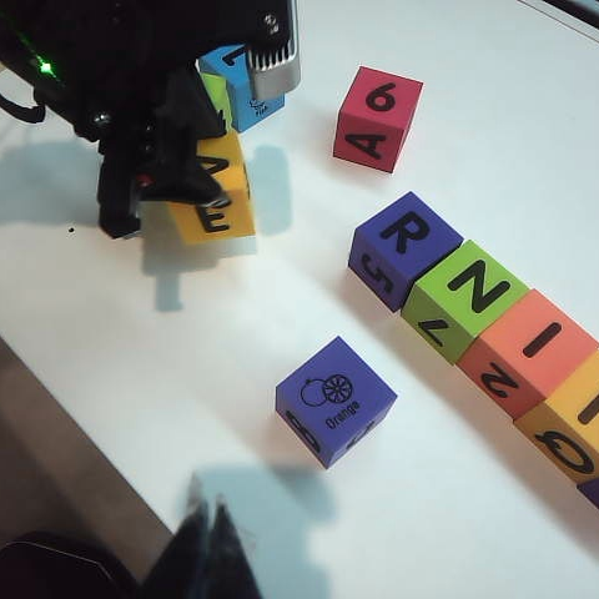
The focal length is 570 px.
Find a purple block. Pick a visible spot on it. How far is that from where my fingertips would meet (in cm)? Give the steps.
Where the fingertips would meet: pixel (210, 518), depth ≈ 9.6 cm
Purple block: pixel (403, 240), depth ≈ 37.4 cm
Forward = object depth - fingertip depth = 37.4 - 9.6 = 27.8 cm
Right of the fingertips ≈ 10.1 cm
Down from the fingertips ≈ -7.5 cm
Distance = √(forward² + right² + down²) = √(27.8² + 10.1² + (-7.5)²) = 30.5 cm
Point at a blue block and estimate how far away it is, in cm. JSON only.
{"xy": [226, 61], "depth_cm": 45.1}
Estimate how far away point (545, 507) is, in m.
0.347
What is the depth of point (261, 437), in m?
0.371
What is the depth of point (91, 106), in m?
0.268
